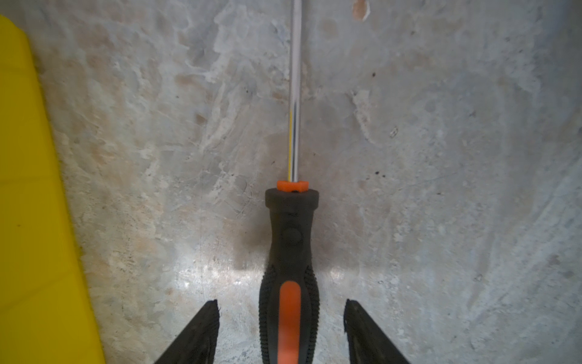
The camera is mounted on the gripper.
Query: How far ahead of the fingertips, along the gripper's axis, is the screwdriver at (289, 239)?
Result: Approx. 0.009 m
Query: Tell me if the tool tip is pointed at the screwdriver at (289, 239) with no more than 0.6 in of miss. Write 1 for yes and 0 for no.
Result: 0
